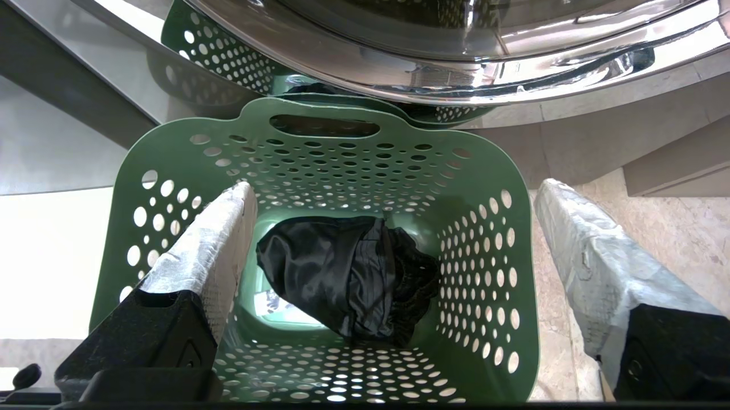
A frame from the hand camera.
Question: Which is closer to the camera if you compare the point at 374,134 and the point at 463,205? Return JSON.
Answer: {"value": "point at 374,134"}

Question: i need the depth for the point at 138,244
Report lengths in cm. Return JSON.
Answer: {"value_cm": 36.3}

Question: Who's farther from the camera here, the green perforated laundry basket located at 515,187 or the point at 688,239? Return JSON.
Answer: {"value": "point at 688,239"}

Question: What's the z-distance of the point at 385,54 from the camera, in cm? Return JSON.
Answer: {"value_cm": 26.9}

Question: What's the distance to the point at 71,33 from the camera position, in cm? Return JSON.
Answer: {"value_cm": 26.6}

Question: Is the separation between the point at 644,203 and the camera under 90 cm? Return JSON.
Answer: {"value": true}

